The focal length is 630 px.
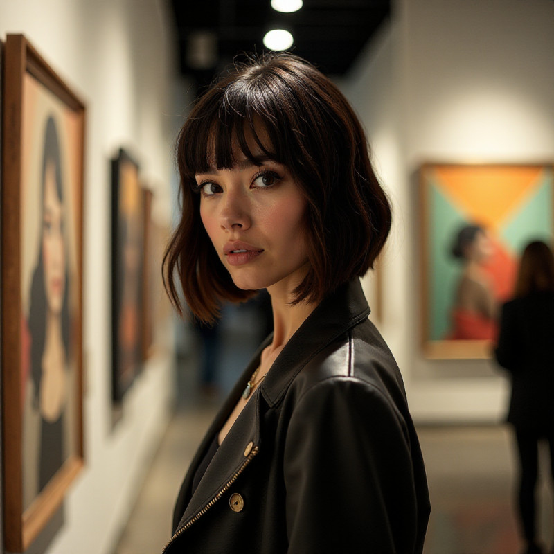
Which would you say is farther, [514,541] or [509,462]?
[509,462]

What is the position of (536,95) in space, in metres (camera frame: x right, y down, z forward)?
(2.34, -1.63, 5.68)

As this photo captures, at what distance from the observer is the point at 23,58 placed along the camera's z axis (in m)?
1.54

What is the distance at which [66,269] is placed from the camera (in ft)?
7.00

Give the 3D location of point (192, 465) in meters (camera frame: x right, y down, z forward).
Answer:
(-0.18, 0.41, 1.36)

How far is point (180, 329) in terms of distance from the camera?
1161 cm

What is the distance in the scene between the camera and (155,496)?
4.19 metres

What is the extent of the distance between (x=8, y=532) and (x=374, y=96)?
22.9 feet

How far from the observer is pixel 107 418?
322cm

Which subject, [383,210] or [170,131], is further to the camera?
[170,131]

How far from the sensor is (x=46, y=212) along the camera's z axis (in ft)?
6.18

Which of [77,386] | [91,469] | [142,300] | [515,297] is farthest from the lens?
[142,300]

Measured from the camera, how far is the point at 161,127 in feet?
21.8

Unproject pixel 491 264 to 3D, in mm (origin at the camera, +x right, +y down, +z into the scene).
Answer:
(1944, -116, 5723)

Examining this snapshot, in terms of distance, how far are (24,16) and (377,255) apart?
1.24 meters

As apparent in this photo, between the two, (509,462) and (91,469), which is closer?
(91,469)

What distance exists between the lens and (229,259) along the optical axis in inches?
43.2

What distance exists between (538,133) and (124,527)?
15.6 ft

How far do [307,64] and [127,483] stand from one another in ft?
10.9

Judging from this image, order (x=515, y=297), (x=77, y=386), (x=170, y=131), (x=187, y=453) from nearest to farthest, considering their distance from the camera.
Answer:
(x=77, y=386), (x=515, y=297), (x=187, y=453), (x=170, y=131)

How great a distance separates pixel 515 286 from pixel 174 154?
103 inches

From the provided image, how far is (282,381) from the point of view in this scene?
0.98 metres

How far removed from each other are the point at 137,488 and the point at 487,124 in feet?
14.1
